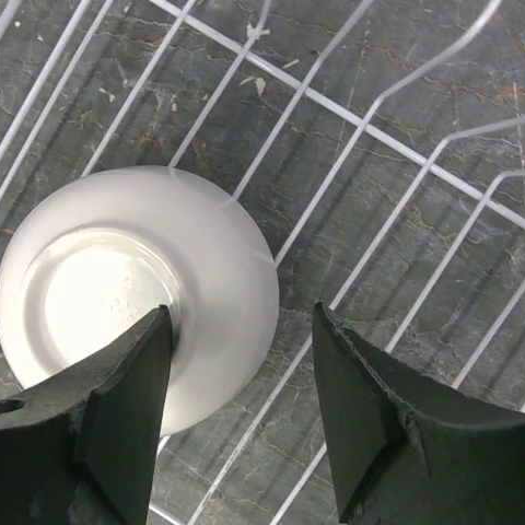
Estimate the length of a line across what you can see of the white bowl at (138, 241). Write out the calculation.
Actual span ≈ 9.8 cm
Opposite edges: (8, 246), (272, 336)
Span in pixels = sqrt((272 - 8)^2 + (336 - 246)^2) = 279 px
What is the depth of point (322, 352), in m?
0.13
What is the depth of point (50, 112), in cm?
23.1
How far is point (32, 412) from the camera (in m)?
0.07
